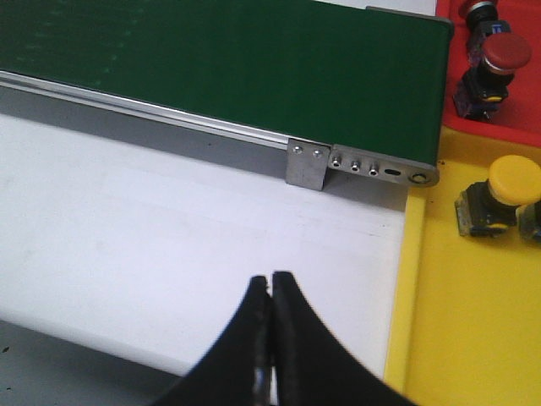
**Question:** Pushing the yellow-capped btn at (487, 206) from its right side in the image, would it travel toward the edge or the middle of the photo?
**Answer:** The middle

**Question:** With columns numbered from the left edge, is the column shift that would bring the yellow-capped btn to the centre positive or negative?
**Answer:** Negative

